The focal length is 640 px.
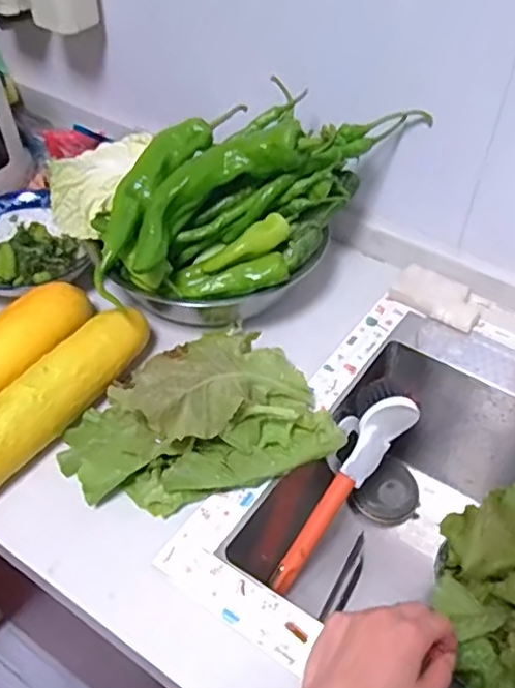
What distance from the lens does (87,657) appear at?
3.974ft

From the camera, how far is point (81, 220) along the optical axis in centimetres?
68.5

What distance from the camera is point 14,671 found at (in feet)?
3.820

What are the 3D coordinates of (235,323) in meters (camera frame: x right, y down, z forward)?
(-0.023, -0.022, 0.678)

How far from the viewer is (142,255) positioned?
1.954 ft

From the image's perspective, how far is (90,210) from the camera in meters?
0.668

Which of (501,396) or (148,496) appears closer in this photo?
(148,496)

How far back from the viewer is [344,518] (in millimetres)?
735

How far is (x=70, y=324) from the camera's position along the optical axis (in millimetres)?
630

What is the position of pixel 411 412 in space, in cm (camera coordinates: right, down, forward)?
(15.5, 6.9, 63.9)

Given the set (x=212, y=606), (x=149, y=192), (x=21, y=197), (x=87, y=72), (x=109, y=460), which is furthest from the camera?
(x=87, y=72)

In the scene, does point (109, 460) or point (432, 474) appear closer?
point (109, 460)

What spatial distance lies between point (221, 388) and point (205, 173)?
21.5 cm

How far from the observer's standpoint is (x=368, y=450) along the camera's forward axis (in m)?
0.646

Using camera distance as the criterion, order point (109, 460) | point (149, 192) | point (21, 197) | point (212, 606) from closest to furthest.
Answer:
point (212, 606), point (109, 460), point (149, 192), point (21, 197)

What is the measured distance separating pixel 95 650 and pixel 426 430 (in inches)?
32.52

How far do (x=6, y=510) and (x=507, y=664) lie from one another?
0.435 m

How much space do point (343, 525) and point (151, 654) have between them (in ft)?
1.030

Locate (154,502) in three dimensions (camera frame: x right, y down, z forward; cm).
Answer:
(-8.8, 13.6, 54.7)

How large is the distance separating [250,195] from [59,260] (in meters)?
0.247

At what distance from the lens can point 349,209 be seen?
762 millimetres

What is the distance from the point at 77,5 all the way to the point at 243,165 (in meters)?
0.366

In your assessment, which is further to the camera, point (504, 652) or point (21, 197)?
point (21, 197)
